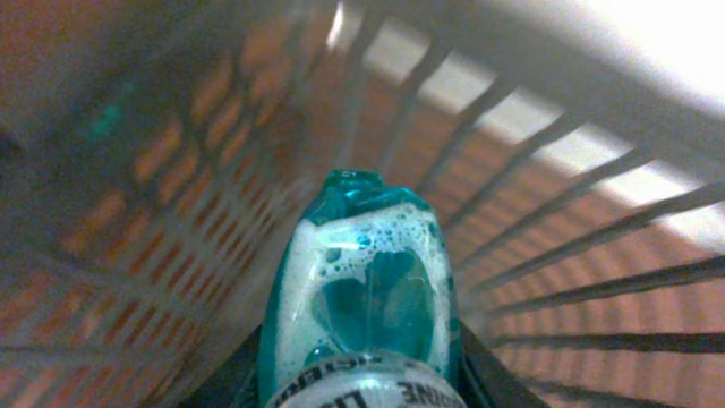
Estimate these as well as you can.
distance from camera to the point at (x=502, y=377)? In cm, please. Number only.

6.6

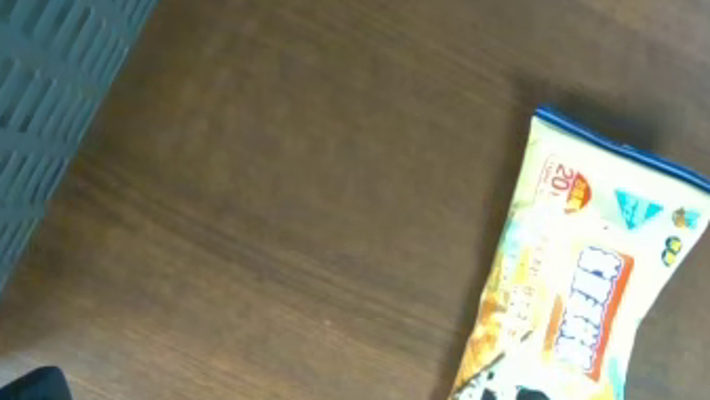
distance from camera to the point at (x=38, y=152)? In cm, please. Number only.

37.1

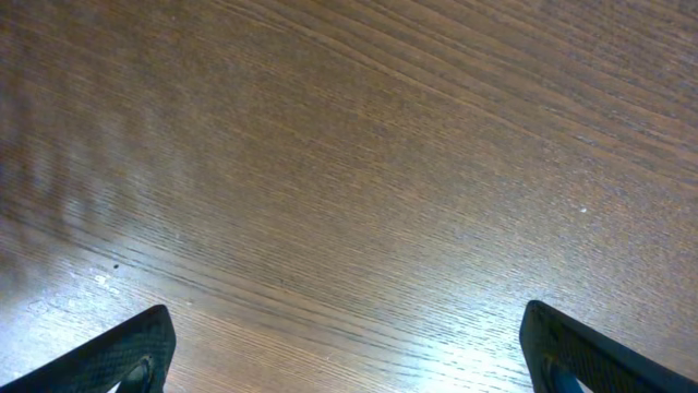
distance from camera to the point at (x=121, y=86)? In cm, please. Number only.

19.4

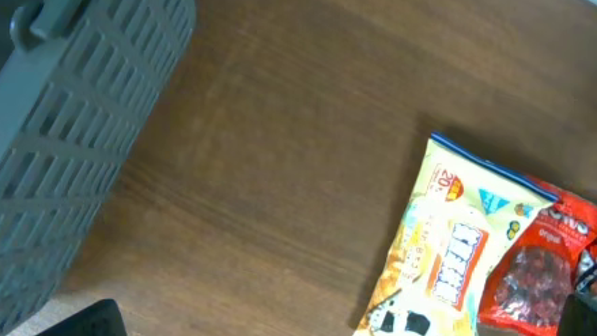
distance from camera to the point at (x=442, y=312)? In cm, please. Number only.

41.7

